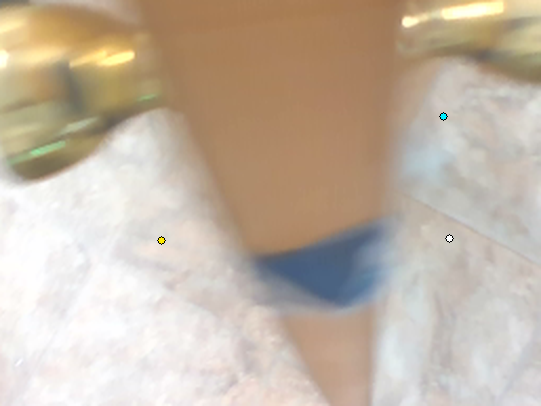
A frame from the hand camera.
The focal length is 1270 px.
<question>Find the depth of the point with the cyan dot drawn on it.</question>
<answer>Approx. 1.23 metres</answer>
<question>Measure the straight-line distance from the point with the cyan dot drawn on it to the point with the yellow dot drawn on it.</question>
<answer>Approx. 0.30 metres</answer>
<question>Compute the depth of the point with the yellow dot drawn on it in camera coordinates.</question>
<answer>Approx. 1.23 metres</answer>
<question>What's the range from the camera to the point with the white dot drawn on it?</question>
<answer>Approx. 1.21 metres</answer>
